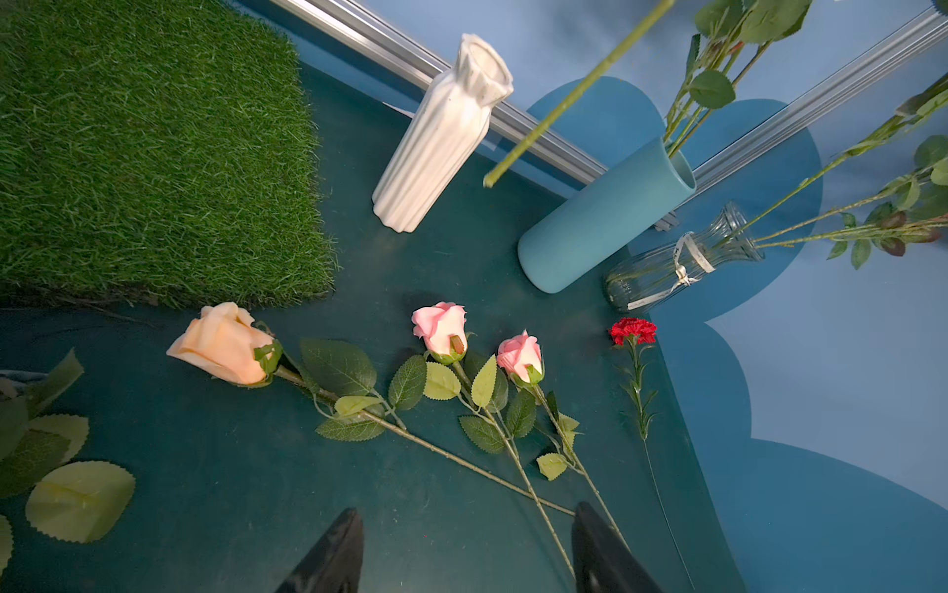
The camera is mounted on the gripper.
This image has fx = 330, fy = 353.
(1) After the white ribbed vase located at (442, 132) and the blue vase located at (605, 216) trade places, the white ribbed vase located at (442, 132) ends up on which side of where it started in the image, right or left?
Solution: right
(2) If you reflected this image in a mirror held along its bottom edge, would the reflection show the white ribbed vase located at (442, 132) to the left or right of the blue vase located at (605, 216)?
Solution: left
